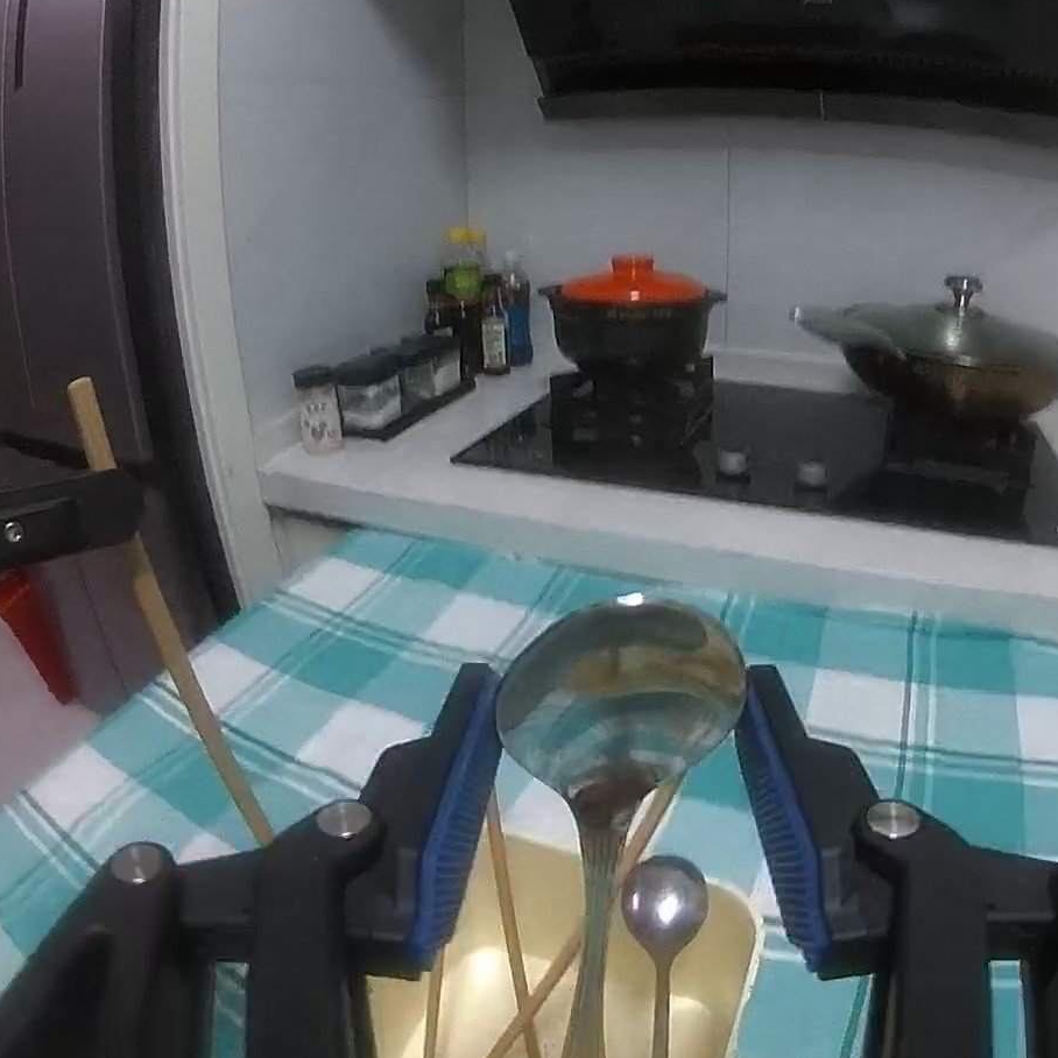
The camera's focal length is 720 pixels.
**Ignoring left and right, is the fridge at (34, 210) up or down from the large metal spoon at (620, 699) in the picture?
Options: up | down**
up

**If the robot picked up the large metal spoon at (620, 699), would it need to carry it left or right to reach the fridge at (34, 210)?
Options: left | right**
left

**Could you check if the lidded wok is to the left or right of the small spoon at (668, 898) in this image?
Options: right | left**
right

